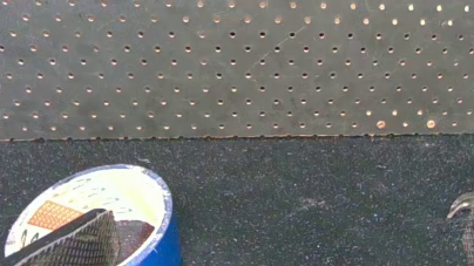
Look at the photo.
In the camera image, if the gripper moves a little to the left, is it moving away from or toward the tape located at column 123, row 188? toward
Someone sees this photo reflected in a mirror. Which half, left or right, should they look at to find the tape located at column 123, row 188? right
